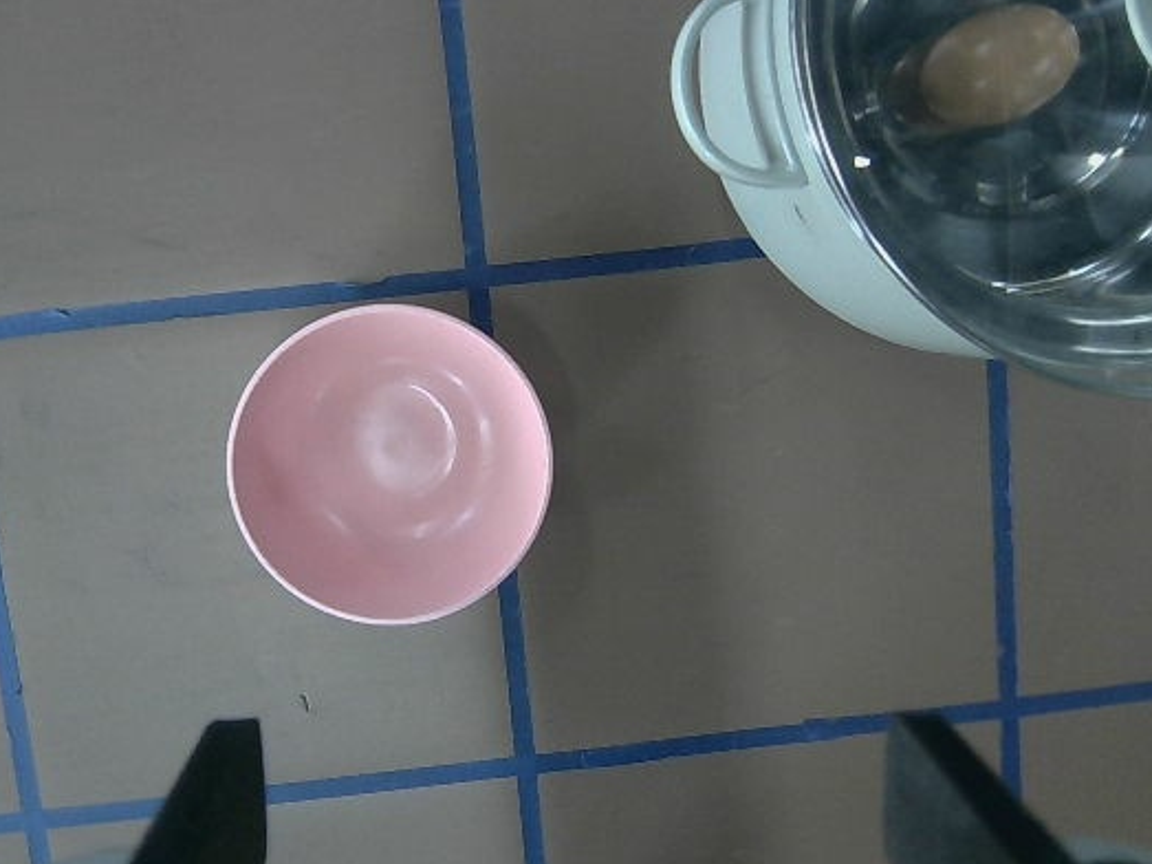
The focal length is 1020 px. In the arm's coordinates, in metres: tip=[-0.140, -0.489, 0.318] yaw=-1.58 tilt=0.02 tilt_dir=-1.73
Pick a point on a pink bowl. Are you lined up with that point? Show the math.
Pink bowl: pixel (386, 441)
Going straight down, the gripper lands at: (503, 435)
Error right in the image ≈ -0.053 m
Error up in the image ≈ -0.005 m
Image right, in the arm's axes = (cos(yaw), sin(yaw)) = (cos(-1.58), sin(-1.58)) = (-0.009, -1.000)
Image up, in the arm's axes = (-sin(yaw), cos(yaw)) = (1.000, -0.009)
Move = error right × image right + error up × image up = -0.053 × (-0.009, -1.000) + (-0.005) × (1.000, -0.009) = (-0.005, 0.053) m
New position = tip + move = (-0.140, -0.489) + (-0.005, 0.053) = (-0.145, -0.436) m
Length of the move = √((-0.005)² + 0.053²) = 0.053 m
Lined up (within 0.02 m)? 0.053 ≥ 0.02, so no
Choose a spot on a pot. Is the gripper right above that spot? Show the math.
Pot: pixel (930, 73)
Going straight down, the gripper lands at: (503, 435)
Error right in the image ≈ 0.172 m
Error up in the image ≈ 0.149 m
Image right, in the arm's axes = (cos(yaw), sin(yaw)) = (cos(-1.58), sin(-1.58)) = (-0.009, -1.000)
Image up, in the arm's axes = (-sin(yaw), cos(yaw)) = (1.000, -0.009)
Move = error right × image right + error up × image up = 0.172 × (-0.009, -1.000) + 0.149 × (1.000, -0.009) = (0.147, -0.173) m
New position = tip + move = (-0.140, -0.489) + (0.147, -0.173) = (0.007, -0.662) m
Length of the move = √(0.147² + (-0.173)²) = 0.227 m
Lined up (within 0.02 m)? 0.227 ≥ 0.02, so no
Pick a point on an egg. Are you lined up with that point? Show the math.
Egg: pixel (1003, 60)
Going straight down, the gripper lands at: (503, 435)
Error right in the image ≈ 0.191 m
Error up in the image ≈ 0.150 m
Image right, in the arm's axes = (cos(yaw), sin(yaw)) = (cos(-1.58), sin(-1.58)) = (-0.009, -1.000)
Image up, in the arm's axes = (-sin(yaw), cos(yaw)) = (1.000, -0.009)
Move = error right × image right + error up × image up = 0.191 × (-0.009, -1.000) + 0.150 × (1.000, -0.009) = (0.148, -0.192) m
New position = tip + move = (-0.140, -0.489) + (0.148, -0.192) = (0.008, -0.681) m
Length of the move = √(0.148² + (-0.192)²) = 0.242 m
Lined up (within 0.02 m)? 0.242 ≥ 0.02, so no
